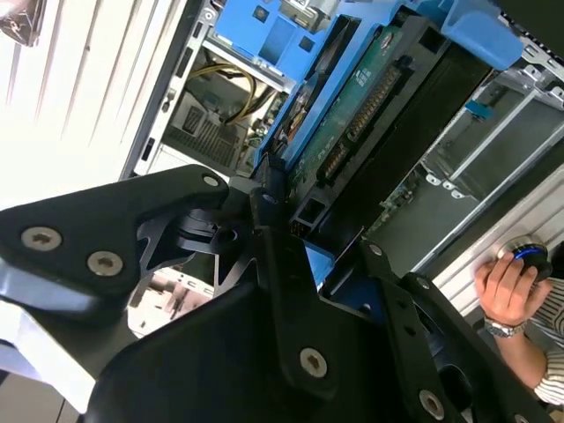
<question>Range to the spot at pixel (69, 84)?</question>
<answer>47.2 cm</answer>
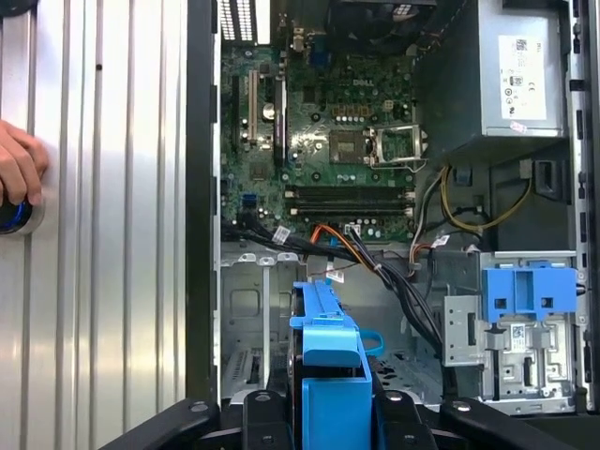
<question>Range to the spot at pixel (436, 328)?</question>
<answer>35.9 cm</answer>
